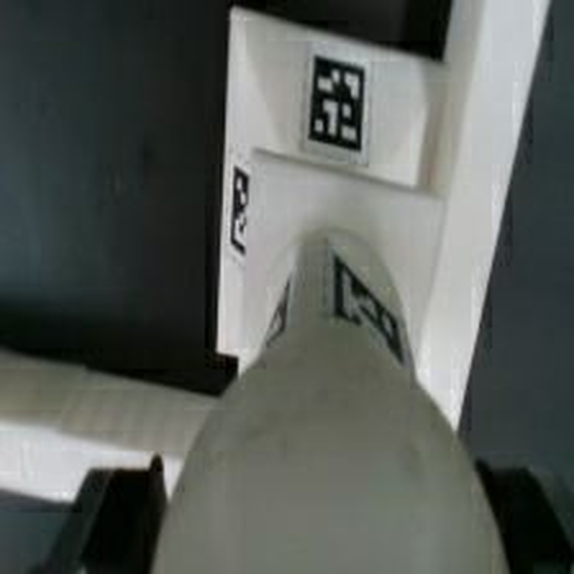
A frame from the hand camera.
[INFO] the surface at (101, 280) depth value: 191 millimeters.
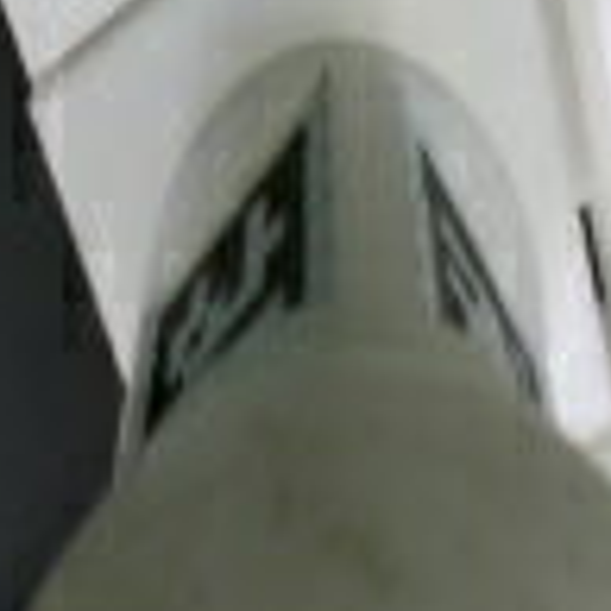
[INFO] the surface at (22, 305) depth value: 186 millimeters.
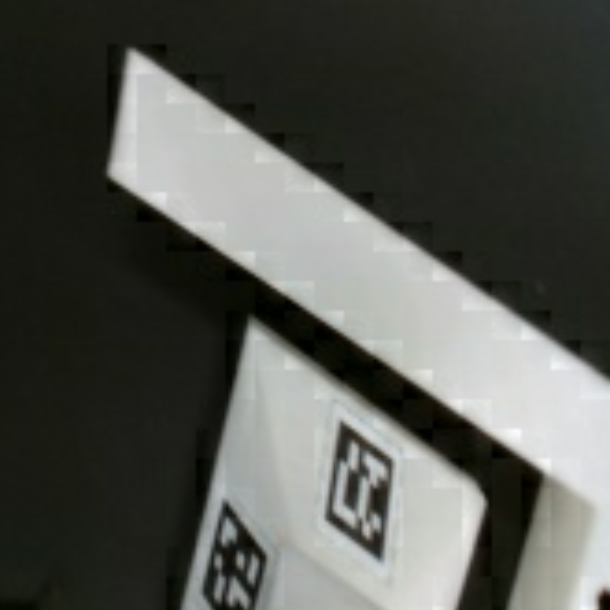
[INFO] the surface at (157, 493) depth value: 197 millimeters.
